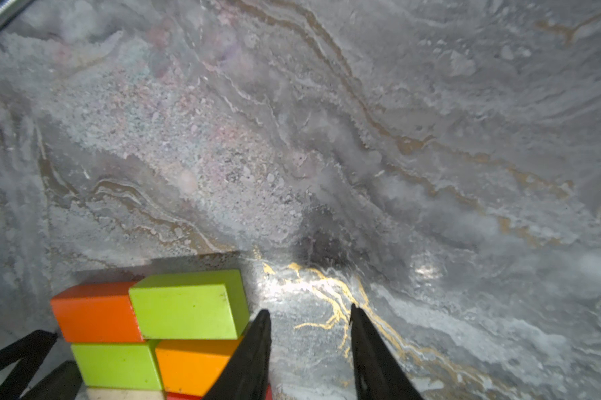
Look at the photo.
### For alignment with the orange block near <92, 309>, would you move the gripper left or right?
left

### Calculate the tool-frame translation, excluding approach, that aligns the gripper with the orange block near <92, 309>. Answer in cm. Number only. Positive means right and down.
-12.7, 2.6

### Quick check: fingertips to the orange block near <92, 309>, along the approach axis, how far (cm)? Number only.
2.5

